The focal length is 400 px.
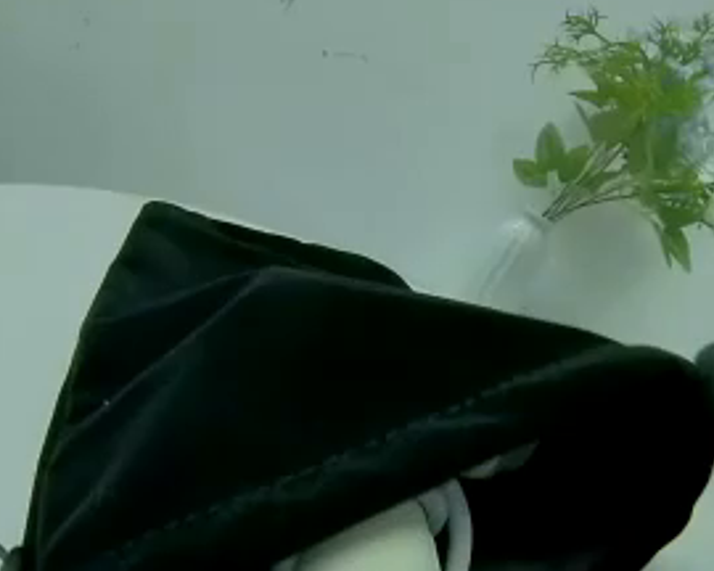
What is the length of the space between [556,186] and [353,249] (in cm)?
21.7

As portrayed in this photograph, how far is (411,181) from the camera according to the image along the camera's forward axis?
0.42 meters

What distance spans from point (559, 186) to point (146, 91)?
1.481 ft

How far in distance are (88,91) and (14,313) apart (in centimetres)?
40.8

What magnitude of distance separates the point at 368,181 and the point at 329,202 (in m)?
0.05

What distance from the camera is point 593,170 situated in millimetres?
320

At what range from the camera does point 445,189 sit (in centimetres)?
41.8

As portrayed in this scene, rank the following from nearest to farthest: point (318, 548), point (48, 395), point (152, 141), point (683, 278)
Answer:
1. point (318, 548)
2. point (48, 395)
3. point (683, 278)
4. point (152, 141)

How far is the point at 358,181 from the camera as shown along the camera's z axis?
1.419ft

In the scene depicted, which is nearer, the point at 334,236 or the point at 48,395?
the point at 48,395

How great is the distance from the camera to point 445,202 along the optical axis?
0.42 meters

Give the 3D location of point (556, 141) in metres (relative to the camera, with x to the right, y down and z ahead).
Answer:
(0.174, -0.135, 0.341)

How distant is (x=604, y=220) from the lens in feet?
1.29

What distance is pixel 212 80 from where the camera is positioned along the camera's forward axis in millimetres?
427

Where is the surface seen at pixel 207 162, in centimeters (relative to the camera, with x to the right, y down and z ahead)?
(-16.8, -14.5, 45.4)

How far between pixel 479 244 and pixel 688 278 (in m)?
0.26

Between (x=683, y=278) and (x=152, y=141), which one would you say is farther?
(x=152, y=141)

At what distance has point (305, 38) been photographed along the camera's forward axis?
40.0 cm

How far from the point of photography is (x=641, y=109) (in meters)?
0.25

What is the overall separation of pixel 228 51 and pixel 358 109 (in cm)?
15.5

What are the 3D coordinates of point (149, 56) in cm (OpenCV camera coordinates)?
(-23.3, -27.4, 42.9)

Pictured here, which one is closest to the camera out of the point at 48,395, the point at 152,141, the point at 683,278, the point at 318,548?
the point at 318,548
